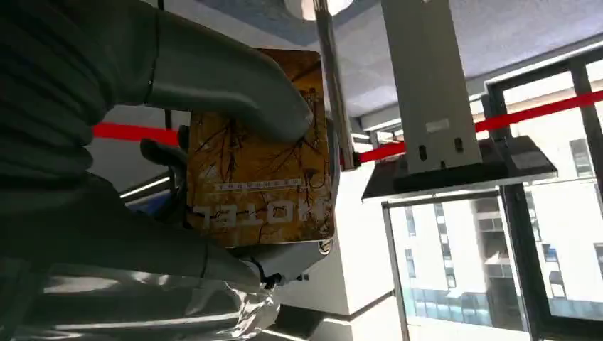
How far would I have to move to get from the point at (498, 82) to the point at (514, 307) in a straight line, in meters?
2.132

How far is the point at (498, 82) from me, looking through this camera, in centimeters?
292.6

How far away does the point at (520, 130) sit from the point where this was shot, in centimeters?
286.6

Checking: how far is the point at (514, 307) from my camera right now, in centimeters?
283.7

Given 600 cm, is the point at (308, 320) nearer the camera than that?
yes

